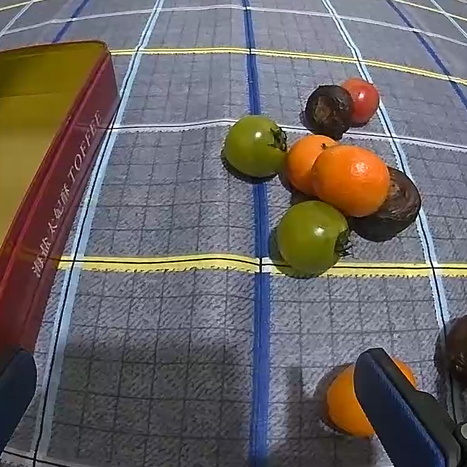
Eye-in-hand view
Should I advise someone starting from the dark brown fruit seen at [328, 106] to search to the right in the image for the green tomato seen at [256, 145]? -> no
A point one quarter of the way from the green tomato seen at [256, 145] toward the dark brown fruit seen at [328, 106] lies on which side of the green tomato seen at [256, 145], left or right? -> right
